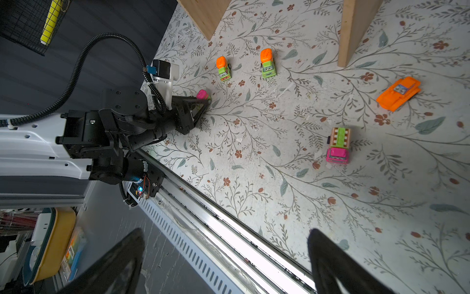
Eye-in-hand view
The fingertips lie closer to one of the pink-and-green truck at [338, 147] and the flat orange car at [398, 92]: the pink-and-green truck.
